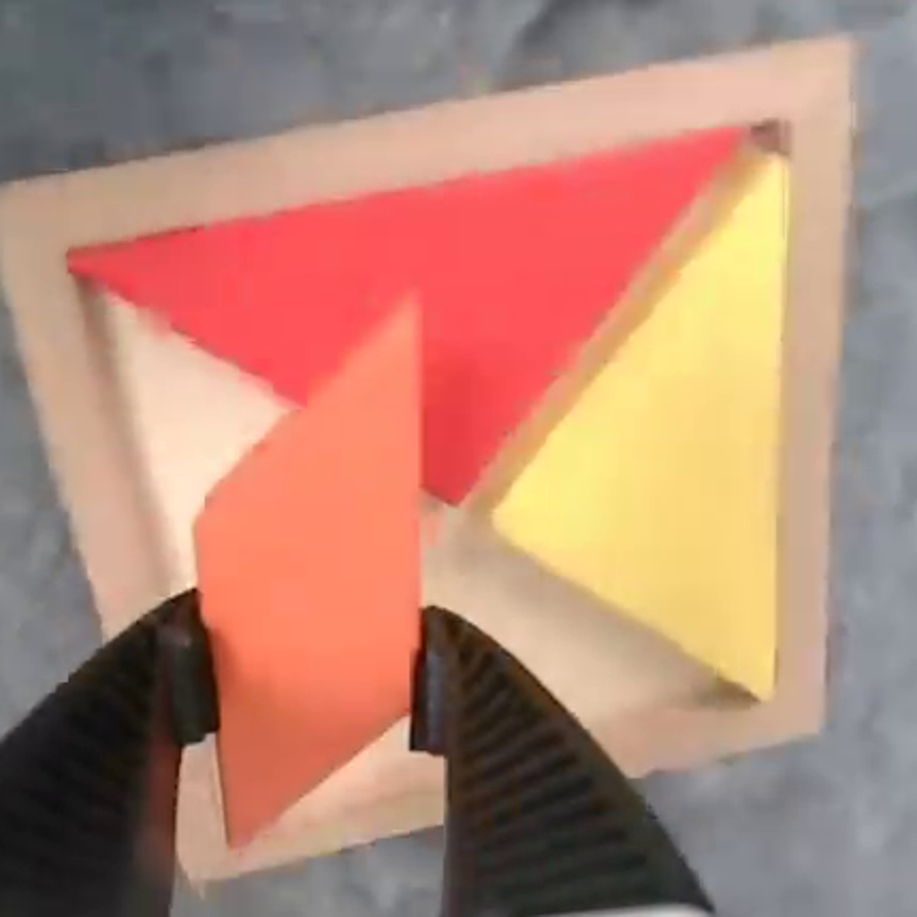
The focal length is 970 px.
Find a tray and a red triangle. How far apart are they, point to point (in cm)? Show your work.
Tray: at (41, 308), depth ≈ 13.2 cm
Red triangle: at (512, 284), depth ≈ 14.4 cm
Gap in the image plane ≈ 6.7 cm
Depth gap = 14.4 - 13.2 = 1.2 cm
Straight-line distance = sqrt(gap in the image plane^2 + depth gap^2) = sqrt(6.7^2 + 1.2^2) = 6.8 cm
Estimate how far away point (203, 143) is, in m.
0.13
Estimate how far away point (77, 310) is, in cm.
13.5
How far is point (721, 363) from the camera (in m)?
0.16
